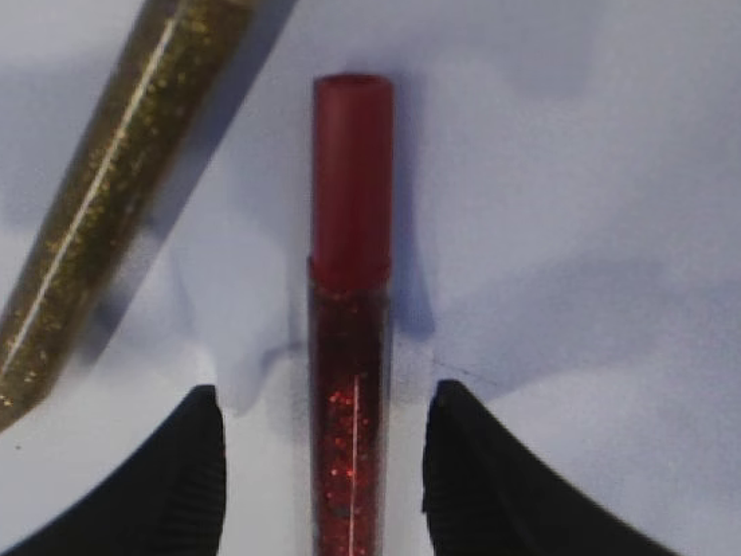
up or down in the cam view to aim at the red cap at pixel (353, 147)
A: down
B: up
B
